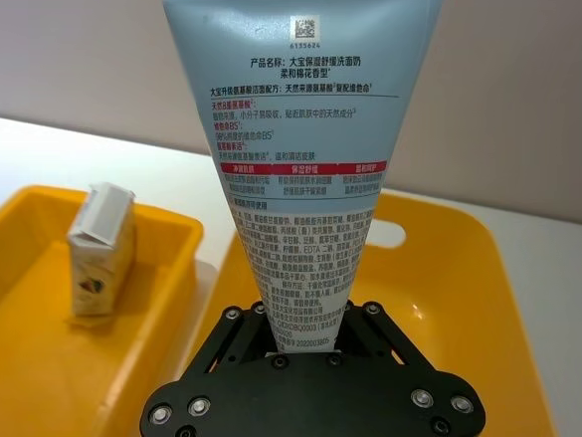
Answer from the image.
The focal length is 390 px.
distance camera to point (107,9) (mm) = 424
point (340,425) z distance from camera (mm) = 101
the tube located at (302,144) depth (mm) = 90
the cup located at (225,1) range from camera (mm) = Not visible
